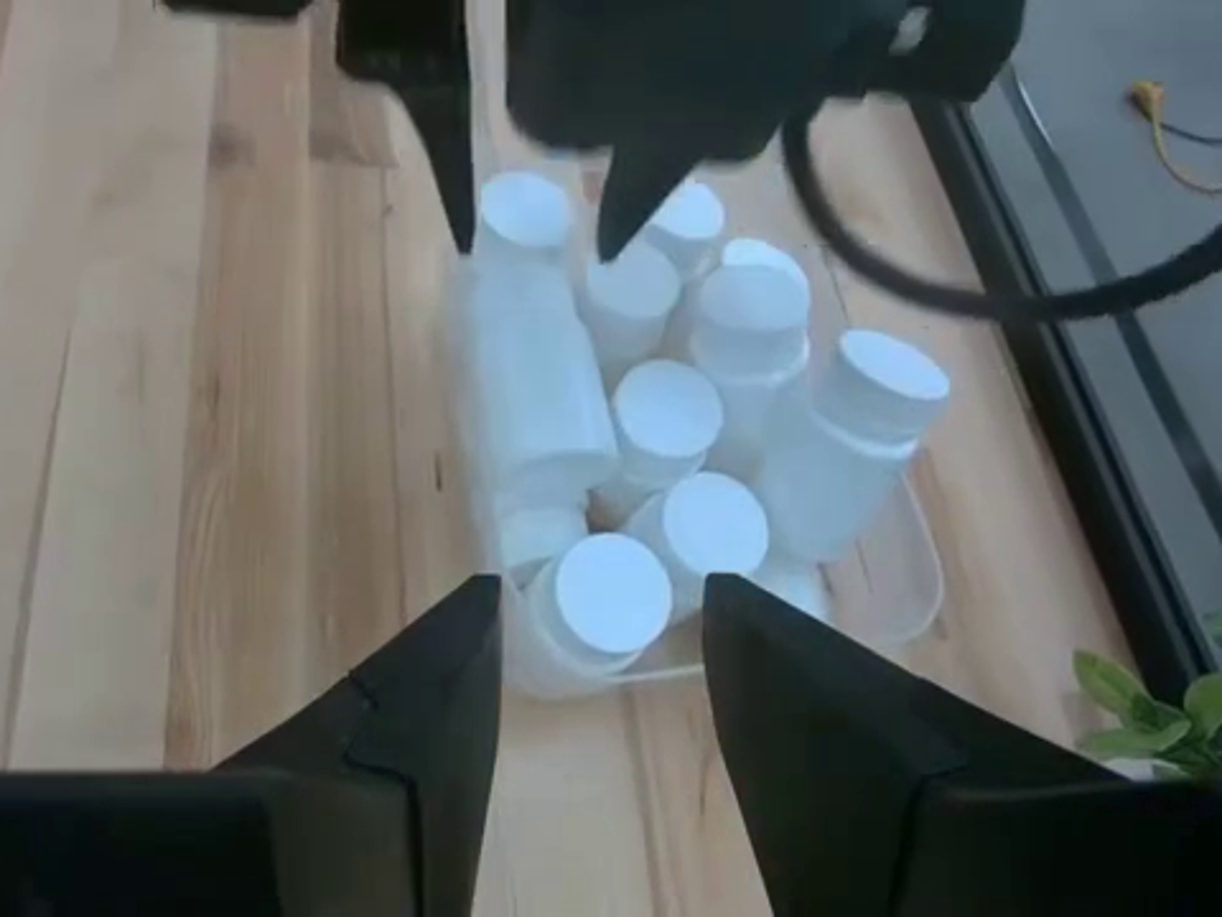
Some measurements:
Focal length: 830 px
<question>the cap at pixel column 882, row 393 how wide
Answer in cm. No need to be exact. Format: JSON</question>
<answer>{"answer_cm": 4}</answer>
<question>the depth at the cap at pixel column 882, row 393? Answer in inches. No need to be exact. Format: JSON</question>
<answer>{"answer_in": 10}</answer>
